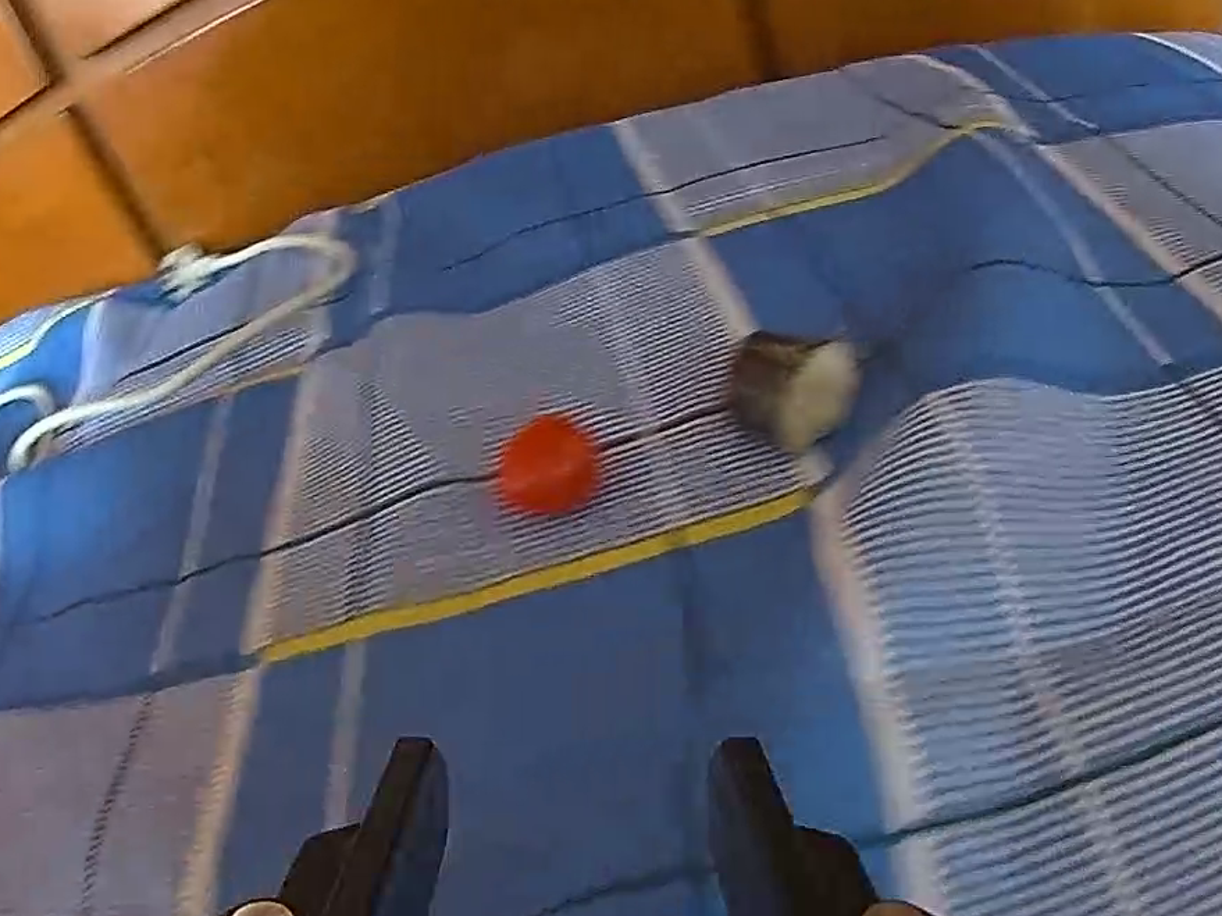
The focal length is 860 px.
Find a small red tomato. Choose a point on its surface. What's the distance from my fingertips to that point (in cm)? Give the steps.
Where the fingertips would meet: pixel (583, 765), depth ≈ 12.9 cm
Small red tomato: pixel (551, 467), depth ≈ 23.8 cm
Ahead = object depth - fingertip depth = 23.8 - 12.9 = 10.9 cm
Right of the fingertips ≈ -0.8 cm
Down from the fingertips ≈ -5.4 cm
Distance = sqrt(ahead^2 + right^2 + down^2) = sqrt(10.9^2 + (-0.8)^2 + (-5.4)^2) = 12.2 cm
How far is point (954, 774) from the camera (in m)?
0.15
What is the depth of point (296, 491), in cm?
29.9
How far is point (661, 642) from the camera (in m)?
0.21
